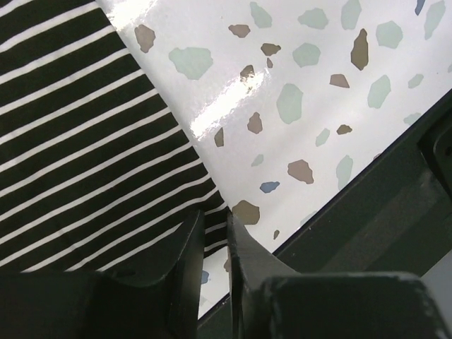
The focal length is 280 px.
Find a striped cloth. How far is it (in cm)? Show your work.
Pixel: (102, 174)
Opposite edges: (113, 28), (113, 266)
Span in the image = 266 − 28 = 238 px
Physical span ≈ 11.3 cm
Depth = focal length × physical span / span in the image = 280 × 11.3 / 238 = 13.3 cm
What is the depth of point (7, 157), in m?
0.116
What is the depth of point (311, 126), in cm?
15.6
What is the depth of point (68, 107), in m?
0.117
